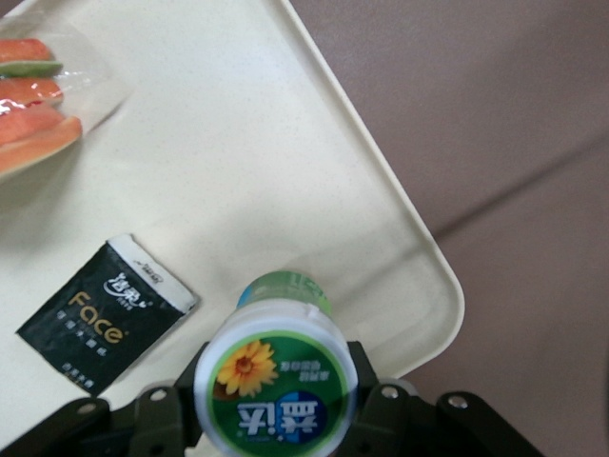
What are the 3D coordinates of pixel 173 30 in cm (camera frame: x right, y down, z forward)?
(-6.9, -10.1, 18.5)

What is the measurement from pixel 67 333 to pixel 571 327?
11.10 inches

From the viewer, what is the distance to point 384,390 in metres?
0.105

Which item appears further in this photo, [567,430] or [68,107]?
[567,430]

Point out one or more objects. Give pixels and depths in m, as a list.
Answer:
- green gum (276, 371): 0.118 m

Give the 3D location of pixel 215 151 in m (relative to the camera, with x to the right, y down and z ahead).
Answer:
(-0.050, -0.041, 0.196)

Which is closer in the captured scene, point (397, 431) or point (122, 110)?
point (397, 431)

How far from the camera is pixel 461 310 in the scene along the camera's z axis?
0.207 metres

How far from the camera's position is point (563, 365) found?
0.222 metres

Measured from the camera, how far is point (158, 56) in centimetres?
18.7

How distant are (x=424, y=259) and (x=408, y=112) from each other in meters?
0.081

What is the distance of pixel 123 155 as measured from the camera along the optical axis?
0.196m

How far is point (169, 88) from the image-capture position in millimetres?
190

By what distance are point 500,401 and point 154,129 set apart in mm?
260

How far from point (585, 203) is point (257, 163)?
184mm

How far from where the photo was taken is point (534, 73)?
7.48 inches

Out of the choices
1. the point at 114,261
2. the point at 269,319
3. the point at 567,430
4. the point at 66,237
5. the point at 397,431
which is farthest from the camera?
the point at 567,430

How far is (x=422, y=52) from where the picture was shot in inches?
7.41
